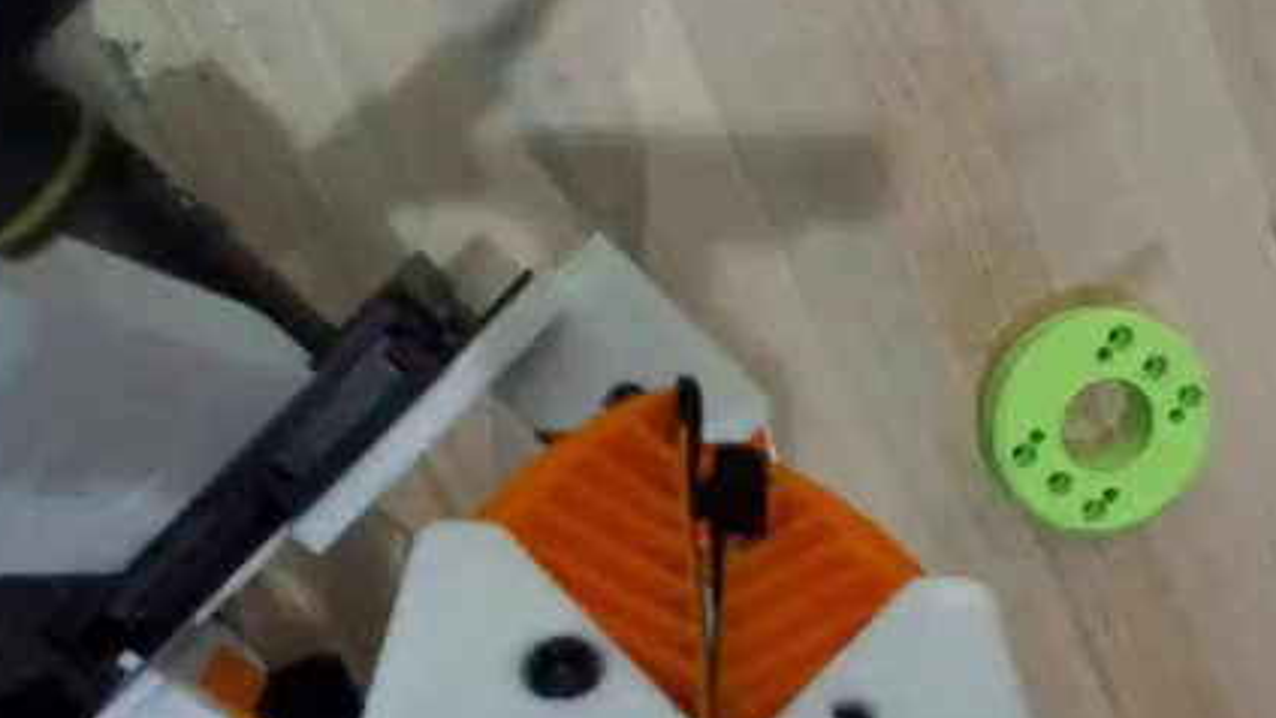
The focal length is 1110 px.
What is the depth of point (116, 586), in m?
0.218
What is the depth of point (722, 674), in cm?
15.3
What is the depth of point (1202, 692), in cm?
47.6
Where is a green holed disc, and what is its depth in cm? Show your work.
Position in the image: (1096, 484)
Opposite edges: (981, 419), (1211, 419)
Span in pixels = 1211 − 981 = 230 px
Actual span ≈ 9.1 cm
Distance = focal length × actual span / span in pixels = 1110 × 9.1 / 230 = 43.9 cm
